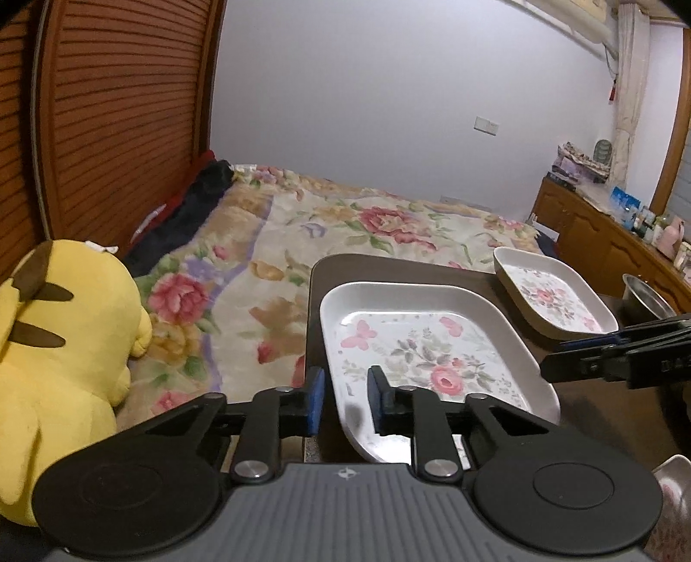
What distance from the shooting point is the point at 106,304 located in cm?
31.5

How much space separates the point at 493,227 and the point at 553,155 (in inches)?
48.39

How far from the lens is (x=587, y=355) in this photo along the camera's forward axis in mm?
164

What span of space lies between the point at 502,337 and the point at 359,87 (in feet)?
6.04

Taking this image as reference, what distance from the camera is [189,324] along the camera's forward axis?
485 millimetres

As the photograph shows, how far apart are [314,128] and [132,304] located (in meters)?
1.70

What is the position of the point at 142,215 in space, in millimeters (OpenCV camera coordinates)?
(-510, -214, 657)

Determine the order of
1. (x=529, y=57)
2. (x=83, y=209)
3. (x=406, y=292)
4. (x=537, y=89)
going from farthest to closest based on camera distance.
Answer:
(x=537, y=89), (x=529, y=57), (x=83, y=209), (x=406, y=292)

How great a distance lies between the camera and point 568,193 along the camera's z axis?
1634 mm

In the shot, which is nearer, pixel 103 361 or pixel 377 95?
pixel 103 361

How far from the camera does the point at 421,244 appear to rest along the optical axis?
3.158 feet

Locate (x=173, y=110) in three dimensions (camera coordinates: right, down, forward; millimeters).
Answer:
(-479, -522, 668)

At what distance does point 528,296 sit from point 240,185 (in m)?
0.93

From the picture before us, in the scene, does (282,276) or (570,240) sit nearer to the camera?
(282,276)

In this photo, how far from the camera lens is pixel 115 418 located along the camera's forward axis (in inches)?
13.30

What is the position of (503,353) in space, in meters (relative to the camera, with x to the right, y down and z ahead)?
(0.115, 0.038, 0.219)

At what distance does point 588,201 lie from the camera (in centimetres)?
146.3

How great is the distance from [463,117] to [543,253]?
3.482 feet

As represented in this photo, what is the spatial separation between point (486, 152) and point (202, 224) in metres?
1.83

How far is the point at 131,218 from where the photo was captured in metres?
0.61

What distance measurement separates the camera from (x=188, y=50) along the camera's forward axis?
60.7 cm

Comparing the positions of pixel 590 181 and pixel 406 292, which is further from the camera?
pixel 590 181

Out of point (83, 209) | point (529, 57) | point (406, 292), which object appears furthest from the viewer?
point (529, 57)
